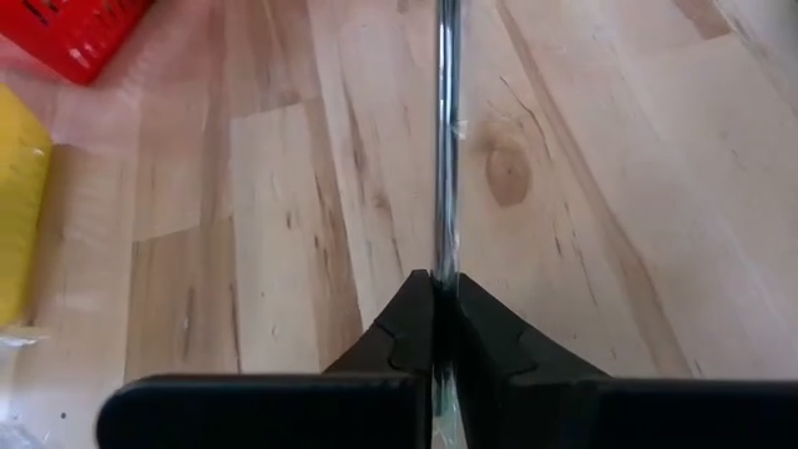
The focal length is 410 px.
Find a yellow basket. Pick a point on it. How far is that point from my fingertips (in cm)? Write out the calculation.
Where the fingertips would meet: at (439, 298), depth ~ 11.0 cm
Yellow basket: at (26, 144), depth ~ 16.7 cm
Ahead = object depth - fingertip depth = 16.7 - 11.0 = 5.7 cm
Right of the fingertips ~ -16.7 cm
Down from the fingertips ~ -5.4 cm
Distance = sqrt(ahead**2 + right**2 + down**2) = sqrt(5.7**2 + (-16.7)**2 + (-5.4)**2) = 18.5 cm
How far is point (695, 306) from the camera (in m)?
0.131
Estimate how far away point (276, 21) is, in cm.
20.2
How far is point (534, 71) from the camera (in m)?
0.173
